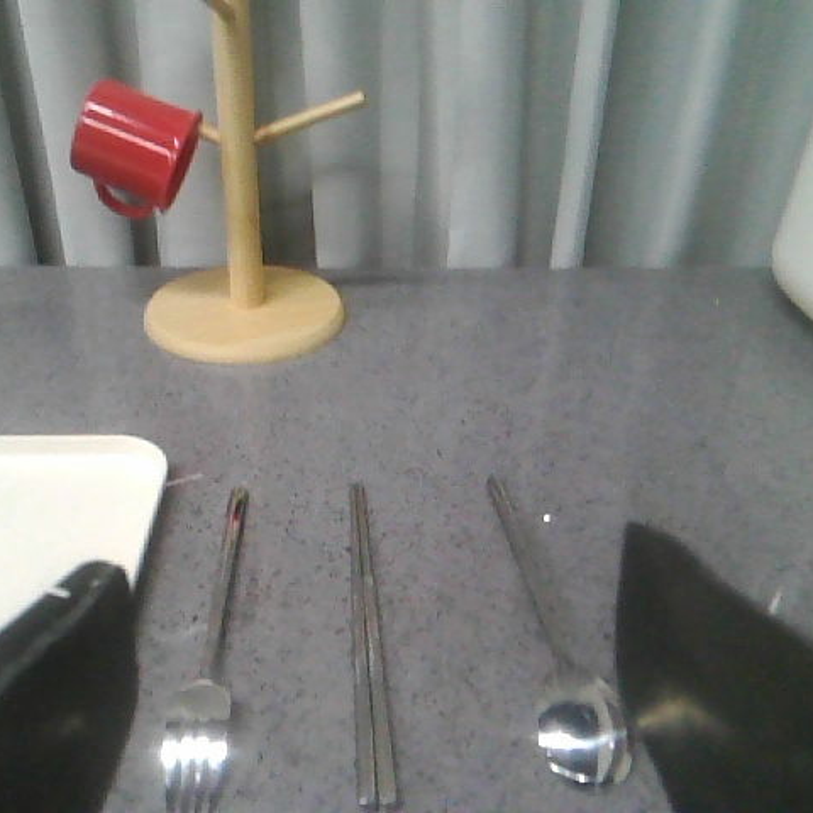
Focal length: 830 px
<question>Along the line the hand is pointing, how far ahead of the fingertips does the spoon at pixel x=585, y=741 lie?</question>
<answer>16.3 cm</answer>
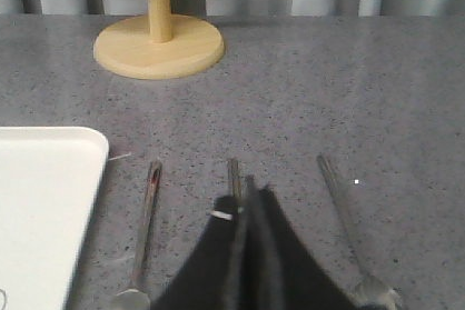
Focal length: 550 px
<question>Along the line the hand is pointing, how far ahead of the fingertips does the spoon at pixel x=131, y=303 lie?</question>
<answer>17.4 cm</answer>
